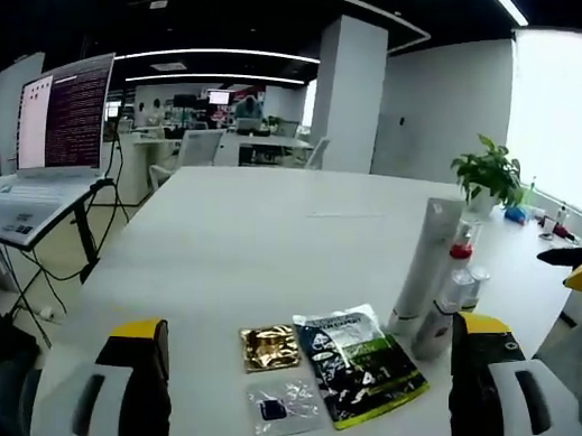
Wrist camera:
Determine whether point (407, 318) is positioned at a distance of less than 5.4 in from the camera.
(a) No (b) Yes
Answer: (a)
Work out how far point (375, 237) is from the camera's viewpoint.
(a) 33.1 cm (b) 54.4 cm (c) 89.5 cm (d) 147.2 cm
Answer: (b)
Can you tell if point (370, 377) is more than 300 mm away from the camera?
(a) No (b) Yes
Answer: (a)
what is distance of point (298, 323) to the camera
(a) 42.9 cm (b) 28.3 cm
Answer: (b)
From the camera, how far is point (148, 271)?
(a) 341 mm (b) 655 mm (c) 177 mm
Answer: (a)
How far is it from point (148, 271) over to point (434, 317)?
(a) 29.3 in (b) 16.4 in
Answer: (b)
